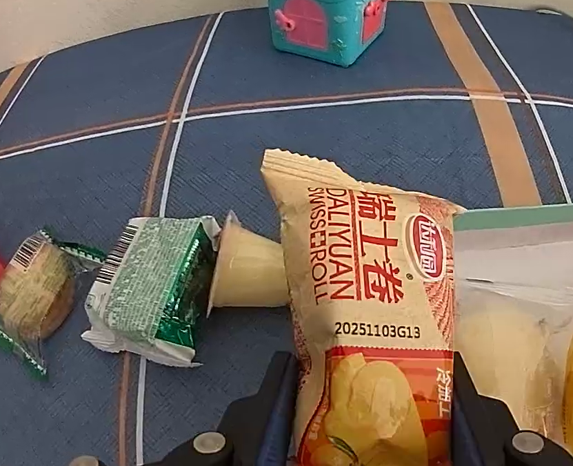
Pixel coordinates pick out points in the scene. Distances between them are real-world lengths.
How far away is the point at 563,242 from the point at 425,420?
16.3 cm

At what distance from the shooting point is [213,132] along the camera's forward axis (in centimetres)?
26.1

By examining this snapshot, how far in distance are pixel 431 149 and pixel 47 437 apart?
0.866 ft

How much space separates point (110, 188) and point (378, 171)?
0.530 ft

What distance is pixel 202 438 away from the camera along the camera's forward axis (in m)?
0.078

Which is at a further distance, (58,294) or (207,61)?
(207,61)

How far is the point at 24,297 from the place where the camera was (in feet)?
0.632

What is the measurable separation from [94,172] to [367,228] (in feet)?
0.714

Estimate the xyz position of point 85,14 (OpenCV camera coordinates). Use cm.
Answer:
(-21.0, -21.5, 35.0)

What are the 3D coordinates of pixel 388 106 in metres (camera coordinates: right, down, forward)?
(0.063, -0.082, 0.258)

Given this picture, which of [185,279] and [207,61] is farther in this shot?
[207,61]

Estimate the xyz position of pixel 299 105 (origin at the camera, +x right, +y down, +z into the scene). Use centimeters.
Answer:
(0.7, -8.2, 26.7)

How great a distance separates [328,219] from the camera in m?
0.104

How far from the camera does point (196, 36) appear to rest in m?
0.336

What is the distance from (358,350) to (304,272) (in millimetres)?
23

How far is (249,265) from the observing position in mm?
178

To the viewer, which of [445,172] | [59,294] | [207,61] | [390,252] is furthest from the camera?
[207,61]

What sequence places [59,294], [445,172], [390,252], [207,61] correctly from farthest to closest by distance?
1. [207,61]
2. [445,172]
3. [59,294]
4. [390,252]

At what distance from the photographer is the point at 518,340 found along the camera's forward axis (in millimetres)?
134

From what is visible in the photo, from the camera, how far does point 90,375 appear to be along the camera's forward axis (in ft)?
0.616

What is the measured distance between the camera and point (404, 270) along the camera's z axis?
0.098 metres

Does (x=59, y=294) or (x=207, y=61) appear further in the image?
(x=207, y=61)

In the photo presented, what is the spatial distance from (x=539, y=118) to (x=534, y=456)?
0.818ft
